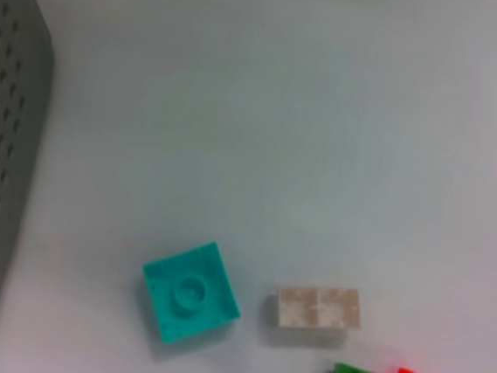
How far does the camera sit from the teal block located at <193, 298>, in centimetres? Roughly 21.2 centimetres from the viewpoint.
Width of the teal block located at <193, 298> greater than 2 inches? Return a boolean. False
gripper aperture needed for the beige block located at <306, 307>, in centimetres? About 1.4 centimetres, judging by the image.
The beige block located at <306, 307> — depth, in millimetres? About 208 millimetres.
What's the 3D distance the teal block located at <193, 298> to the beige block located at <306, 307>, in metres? They're about 0.044 metres apart.
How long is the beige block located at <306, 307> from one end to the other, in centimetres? Somewhere around 3.1 centimetres.
